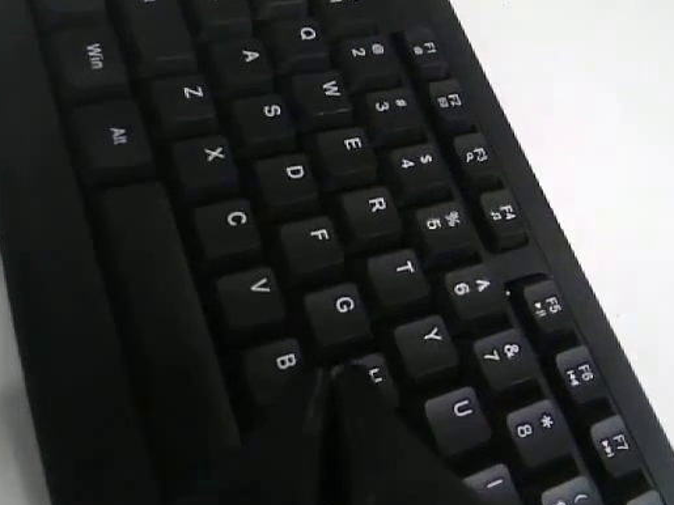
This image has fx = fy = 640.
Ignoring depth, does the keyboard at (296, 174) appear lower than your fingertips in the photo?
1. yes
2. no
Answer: 2
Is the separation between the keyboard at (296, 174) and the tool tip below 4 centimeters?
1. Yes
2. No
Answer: 2
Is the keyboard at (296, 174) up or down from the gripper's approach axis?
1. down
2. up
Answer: 2
